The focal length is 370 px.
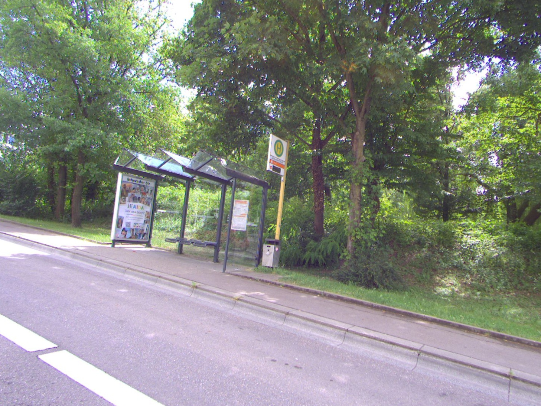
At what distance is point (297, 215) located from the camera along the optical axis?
49.4 ft

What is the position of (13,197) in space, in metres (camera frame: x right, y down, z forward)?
(-12.63, -0.21, 18.96)

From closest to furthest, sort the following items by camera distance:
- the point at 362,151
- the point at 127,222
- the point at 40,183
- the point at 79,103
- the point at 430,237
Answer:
the point at 362,151, the point at 127,222, the point at 430,237, the point at 79,103, the point at 40,183

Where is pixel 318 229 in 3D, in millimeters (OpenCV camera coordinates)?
(1830, 982, 13866)

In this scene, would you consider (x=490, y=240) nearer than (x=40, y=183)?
Yes

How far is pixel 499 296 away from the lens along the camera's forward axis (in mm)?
9380

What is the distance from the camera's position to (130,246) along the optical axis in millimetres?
12220

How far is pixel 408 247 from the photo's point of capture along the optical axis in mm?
13010

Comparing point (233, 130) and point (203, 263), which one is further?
point (233, 130)

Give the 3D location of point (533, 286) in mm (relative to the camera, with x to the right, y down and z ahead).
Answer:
(7194, 2194, 9501)

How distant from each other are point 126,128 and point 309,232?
356 inches

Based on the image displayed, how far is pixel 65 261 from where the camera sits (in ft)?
28.9

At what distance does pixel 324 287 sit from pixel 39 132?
12260 millimetres

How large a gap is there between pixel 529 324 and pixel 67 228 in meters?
16.7

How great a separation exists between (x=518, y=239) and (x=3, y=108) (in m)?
18.4

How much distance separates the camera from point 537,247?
459 inches

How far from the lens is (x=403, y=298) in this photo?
8.12 m

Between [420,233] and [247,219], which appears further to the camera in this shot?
[420,233]

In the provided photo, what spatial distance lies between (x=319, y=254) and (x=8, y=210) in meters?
16.7

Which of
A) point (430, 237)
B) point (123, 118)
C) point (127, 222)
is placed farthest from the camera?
point (123, 118)

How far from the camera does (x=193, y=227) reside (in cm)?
1740

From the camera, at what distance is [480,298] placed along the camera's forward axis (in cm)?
916

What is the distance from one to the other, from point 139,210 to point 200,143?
21.2 metres
